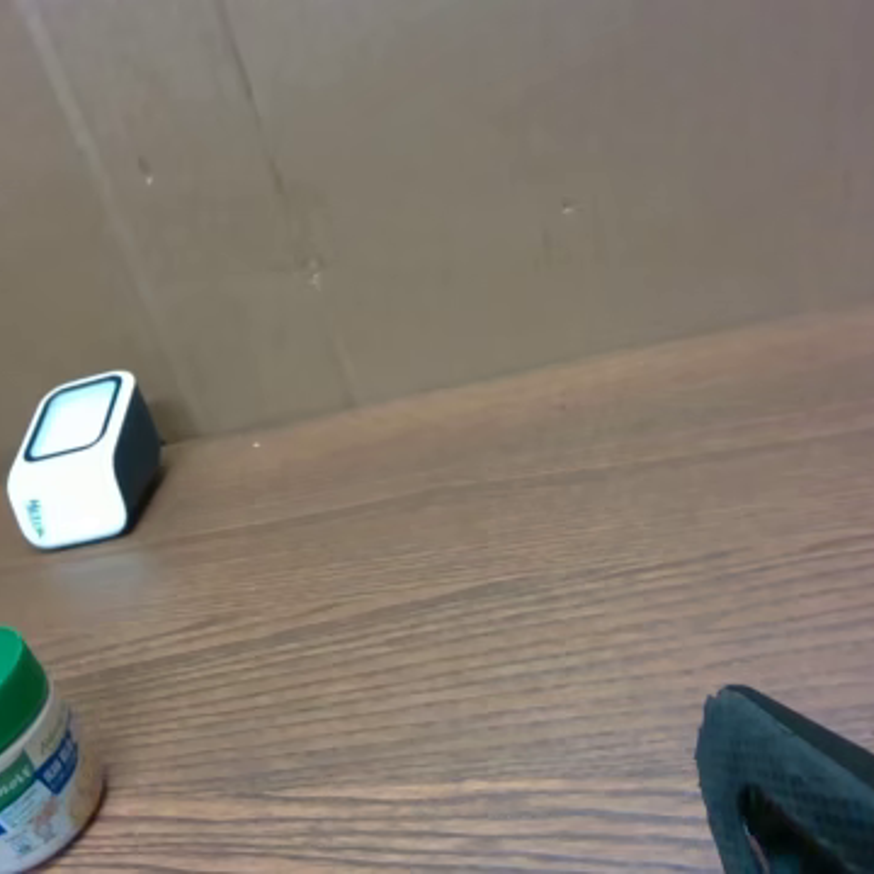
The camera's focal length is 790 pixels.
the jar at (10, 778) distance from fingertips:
26.5 cm
